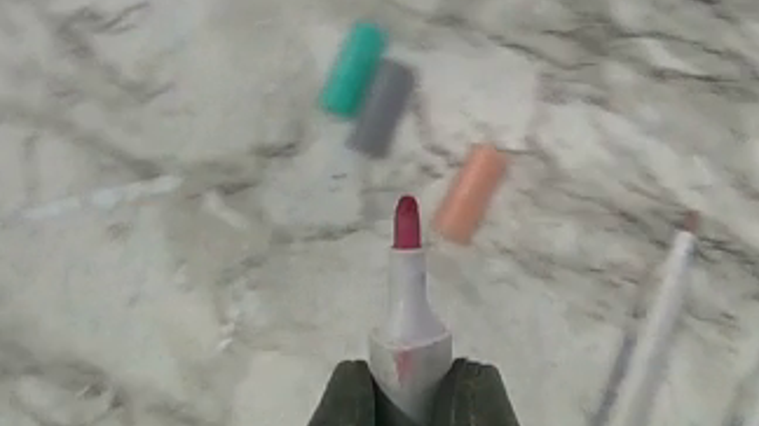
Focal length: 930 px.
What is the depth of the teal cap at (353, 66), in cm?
30.4
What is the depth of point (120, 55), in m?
0.325
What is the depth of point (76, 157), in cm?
32.6
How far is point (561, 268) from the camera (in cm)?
28.5
